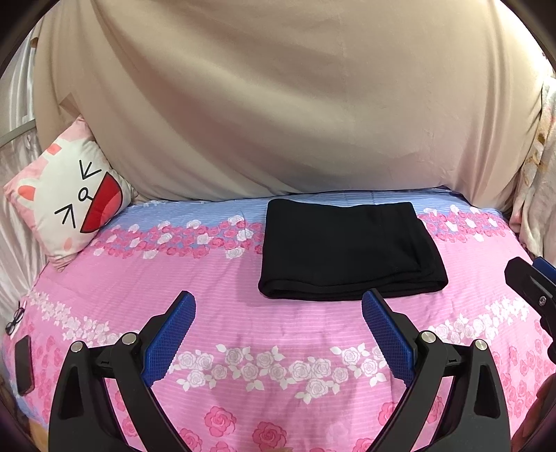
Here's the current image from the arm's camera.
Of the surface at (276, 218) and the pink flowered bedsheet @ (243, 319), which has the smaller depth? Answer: The pink flowered bedsheet @ (243, 319).
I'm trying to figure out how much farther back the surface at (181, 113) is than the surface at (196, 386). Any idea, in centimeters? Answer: Approximately 15.1 cm.
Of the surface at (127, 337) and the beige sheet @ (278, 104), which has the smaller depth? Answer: The surface at (127, 337).
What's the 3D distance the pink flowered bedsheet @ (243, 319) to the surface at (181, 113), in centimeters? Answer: Approximately 37.6 cm.
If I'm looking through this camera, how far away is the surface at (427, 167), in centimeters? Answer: Approximately 37.3 cm.
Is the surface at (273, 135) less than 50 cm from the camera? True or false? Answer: True.
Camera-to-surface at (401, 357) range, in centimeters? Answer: Approximately 6.4 cm.
